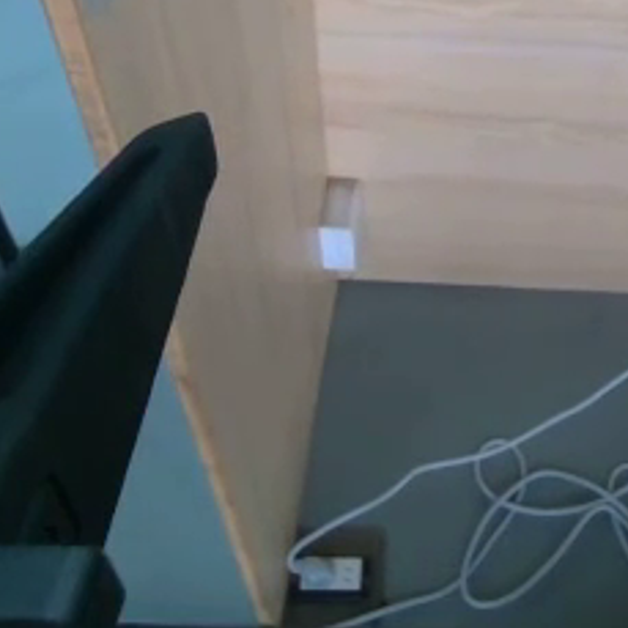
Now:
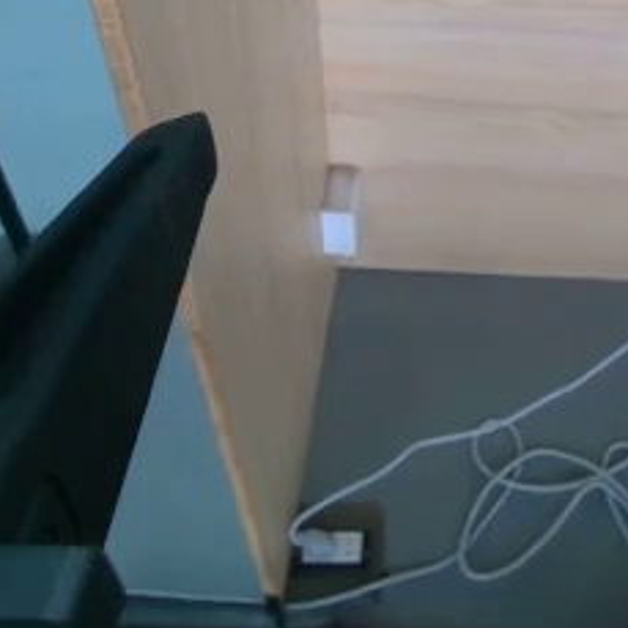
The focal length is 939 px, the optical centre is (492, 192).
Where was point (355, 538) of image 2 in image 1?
[354, 565]
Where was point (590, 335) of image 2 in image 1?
[597, 352]
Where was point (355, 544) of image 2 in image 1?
[354, 571]
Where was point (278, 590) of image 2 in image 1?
[274, 620]
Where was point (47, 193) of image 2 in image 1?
[35, 208]
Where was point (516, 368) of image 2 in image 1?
[521, 386]
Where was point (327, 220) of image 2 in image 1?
[325, 234]
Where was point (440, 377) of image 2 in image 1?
[442, 395]
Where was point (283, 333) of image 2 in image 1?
[279, 360]
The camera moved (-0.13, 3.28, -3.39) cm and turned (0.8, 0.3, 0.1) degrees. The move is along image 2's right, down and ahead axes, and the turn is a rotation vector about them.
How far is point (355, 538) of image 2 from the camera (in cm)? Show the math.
In image 1: (354, 565)
Lens distortion: small
With the camera's turn undone = (354, 565) rotated by (-0.8, -0.3, -0.1) degrees = (349, 581)
Disparity in y = 581 − 538 = 43 px
Pixels from centre = 581 − 192 = 389 px
Depth = (focal length × move down − pixels from centre × move ahead) / disparity = (939 × 3.28 − 389 × (-3.39)) / 43 = (3079.92 − (-1318.71)) / 43 = 4398.63 / 43 = 102.3 cm
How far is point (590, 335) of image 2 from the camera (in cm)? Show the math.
In image 1: (597, 352)
Lens distortion: small
With the camera's turn undone = (597, 352) rotated by (-0.8, -0.3, -0.1) degrees = (593, 365)
Disparity in y = 365 − 335 = 30 px
Pixels from centre = 365 − 192 = 173 px
Depth = (focal length × move down − pixels from centre × move ahead) / disparity = (939 × 3.28 − 173 × (-3.39)) / 30 = (3079.92 − (-586.47)) / 30 = 3666.39 / 30 = 122.2 cm
